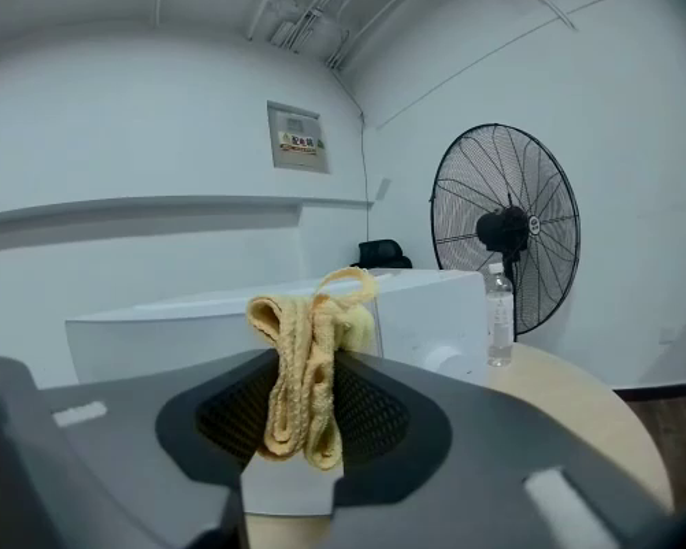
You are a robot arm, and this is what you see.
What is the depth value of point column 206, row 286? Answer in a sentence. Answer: In camera coordinates, point column 206, row 286 has a depth of 97.4 cm.
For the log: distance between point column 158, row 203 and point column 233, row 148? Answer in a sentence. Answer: The distance from point column 158, row 203 to point column 233, row 148 is 52.5 cm.
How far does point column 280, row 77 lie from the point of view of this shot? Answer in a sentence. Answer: The photo places point column 280, row 77 at a depth of 113.7 cm.
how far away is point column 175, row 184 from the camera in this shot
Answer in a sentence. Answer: The range from the camera to point column 175, row 184 is 75.3 cm.
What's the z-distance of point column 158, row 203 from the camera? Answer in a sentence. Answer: The distance between the lens and point column 158, row 203 is 76.8 cm.
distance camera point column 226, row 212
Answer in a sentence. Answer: The range from the camera to point column 226, row 212 is 105.2 cm.
